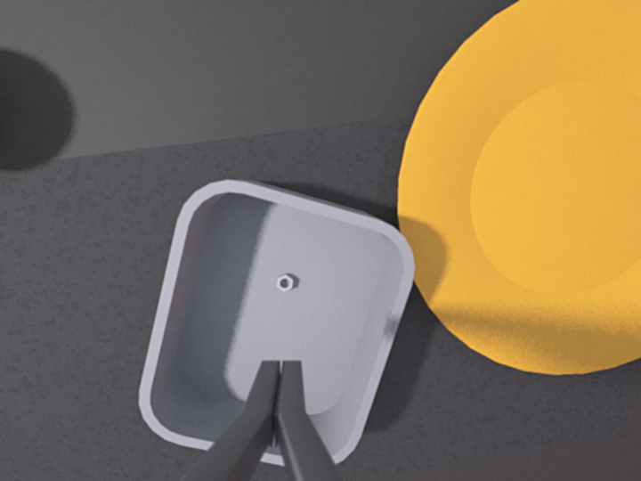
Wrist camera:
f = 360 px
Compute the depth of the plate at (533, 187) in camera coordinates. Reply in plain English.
The depth is 0.231 m.

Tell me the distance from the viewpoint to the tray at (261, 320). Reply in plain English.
Approximately 0.237 m.

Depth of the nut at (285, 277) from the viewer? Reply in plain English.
Roughly 0.227 m.

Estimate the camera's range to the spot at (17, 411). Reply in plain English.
Approximately 0.241 m.

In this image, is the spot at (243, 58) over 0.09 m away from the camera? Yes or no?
Yes

